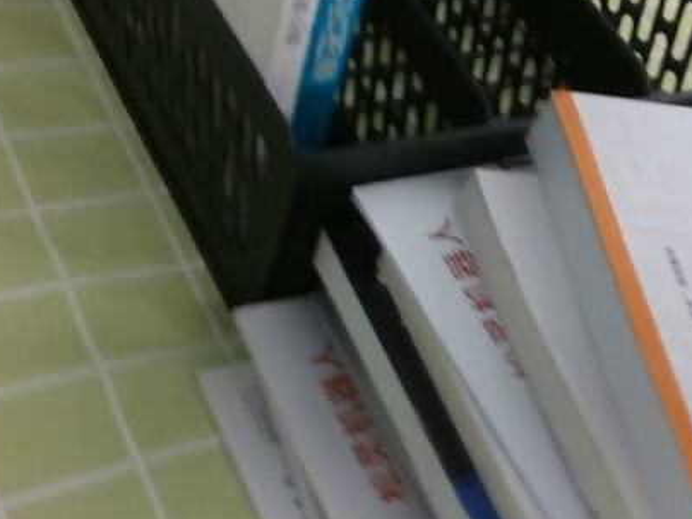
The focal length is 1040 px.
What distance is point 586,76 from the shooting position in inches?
19.69

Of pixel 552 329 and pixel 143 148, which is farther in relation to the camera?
pixel 143 148

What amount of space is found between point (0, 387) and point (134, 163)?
0.440 feet

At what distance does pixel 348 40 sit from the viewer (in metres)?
0.37

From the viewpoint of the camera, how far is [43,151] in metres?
0.47

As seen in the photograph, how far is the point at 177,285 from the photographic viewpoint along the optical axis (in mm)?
443

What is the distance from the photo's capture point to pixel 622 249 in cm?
33.4

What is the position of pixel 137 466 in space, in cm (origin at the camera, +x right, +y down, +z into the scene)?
(-7.6, 7.6, 38.2)

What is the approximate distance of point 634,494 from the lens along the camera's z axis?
0.29 meters

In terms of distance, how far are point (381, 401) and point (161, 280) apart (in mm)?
115

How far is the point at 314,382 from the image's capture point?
1.285ft

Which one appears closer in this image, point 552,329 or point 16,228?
point 552,329

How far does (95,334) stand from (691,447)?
235 mm

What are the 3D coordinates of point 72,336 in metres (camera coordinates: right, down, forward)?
(-0.107, 0.030, 0.413)

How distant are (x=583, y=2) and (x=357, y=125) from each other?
0.12 metres

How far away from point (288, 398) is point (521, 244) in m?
0.10

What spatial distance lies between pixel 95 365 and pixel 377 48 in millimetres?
180

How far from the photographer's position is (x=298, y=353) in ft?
1.31

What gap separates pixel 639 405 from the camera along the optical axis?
0.31 m

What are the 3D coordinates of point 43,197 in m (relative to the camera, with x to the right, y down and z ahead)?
(-0.129, -0.026, 0.456)
